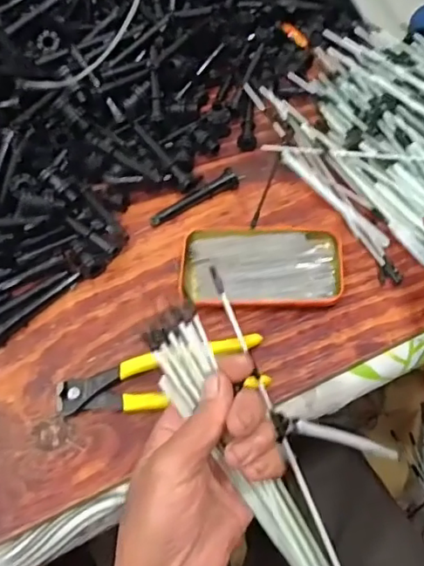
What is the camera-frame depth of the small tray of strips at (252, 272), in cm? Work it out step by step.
Opposite edges: (181, 267), (342, 269)
True span parallel to the image plane ≈ 14.5 cm
Apparent span = √((342 − 181)² + (269 − 267)²) = 161 px
Focal length ≈ 560 px
Distance from the camera = focal length × true span ÷ apparent span = 560 × 14.5 ÷ 161 = 50.4 cm
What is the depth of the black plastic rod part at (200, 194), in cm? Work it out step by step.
Opposite edges: (152, 226), (237, 175)
True span parallel to the image plane ≈ 9.8 cm
Apparent span = √((237 − 152)² + (226 − 175)²) = 99 px
Distance from the camera = focal length × true span ÷ apparent span = 560 × 9.8 ÷ 99 = 55.4 cm
